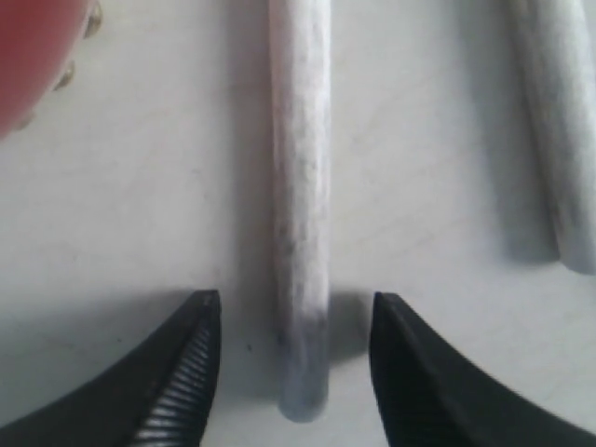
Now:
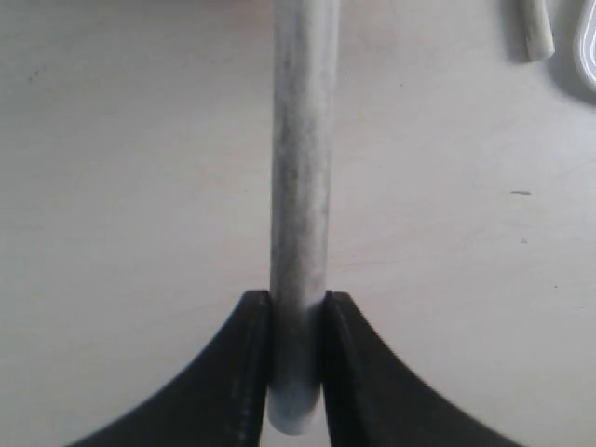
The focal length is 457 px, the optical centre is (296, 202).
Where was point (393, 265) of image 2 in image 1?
out of view
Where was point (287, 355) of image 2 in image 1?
moved
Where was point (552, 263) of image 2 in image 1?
out of view
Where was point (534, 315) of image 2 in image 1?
out of view
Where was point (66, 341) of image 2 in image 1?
out of view
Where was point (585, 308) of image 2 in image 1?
out of view
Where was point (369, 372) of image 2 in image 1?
on the gripper
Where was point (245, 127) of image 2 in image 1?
out of view
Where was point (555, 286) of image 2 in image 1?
out of view
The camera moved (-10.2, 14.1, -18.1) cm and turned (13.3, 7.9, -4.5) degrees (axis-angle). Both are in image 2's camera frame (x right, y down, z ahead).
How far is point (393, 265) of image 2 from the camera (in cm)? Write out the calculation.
Match in image 1: out of view, so can't triangulate
Depth by eye ≈ 29.4 cm
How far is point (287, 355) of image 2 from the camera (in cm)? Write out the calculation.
Match in image 1: it moved, so can't triangulate
Depth by eye ≈ 10.8 cm
